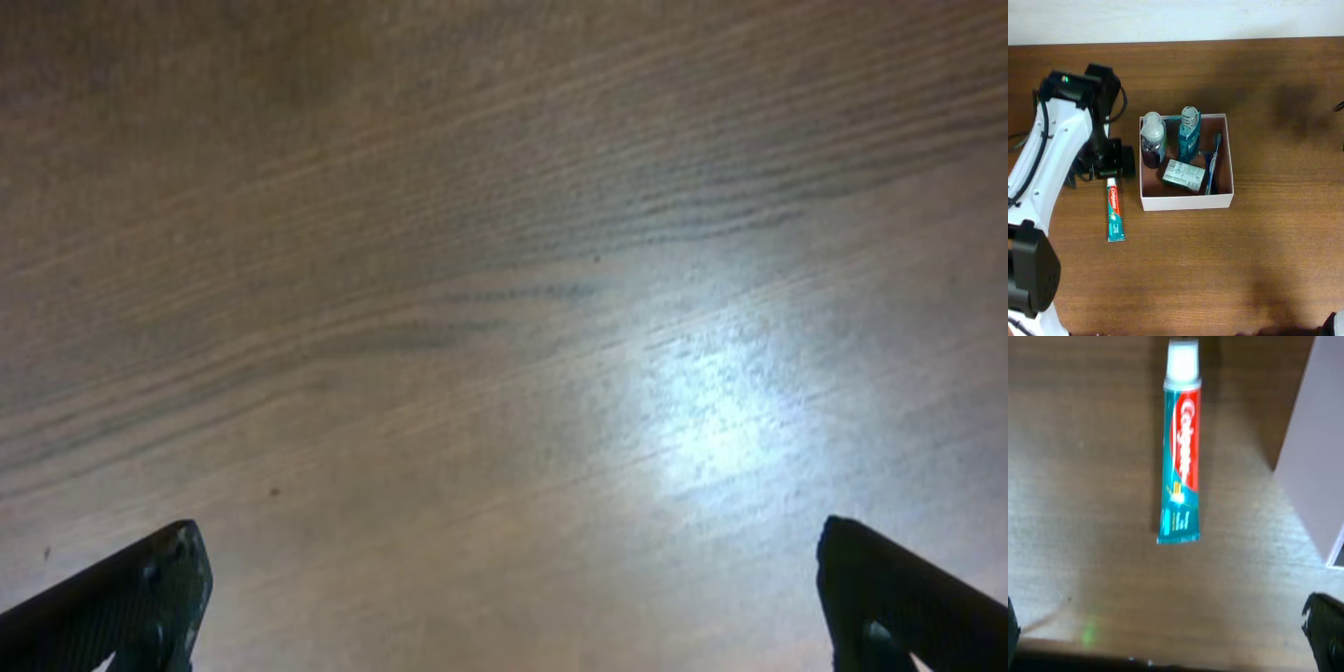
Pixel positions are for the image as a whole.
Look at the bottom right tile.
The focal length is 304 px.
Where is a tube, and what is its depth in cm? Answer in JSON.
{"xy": [1180, 453], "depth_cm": 19.2}
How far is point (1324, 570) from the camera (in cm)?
26.5
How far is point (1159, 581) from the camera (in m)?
0.282
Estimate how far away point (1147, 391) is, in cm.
19.0
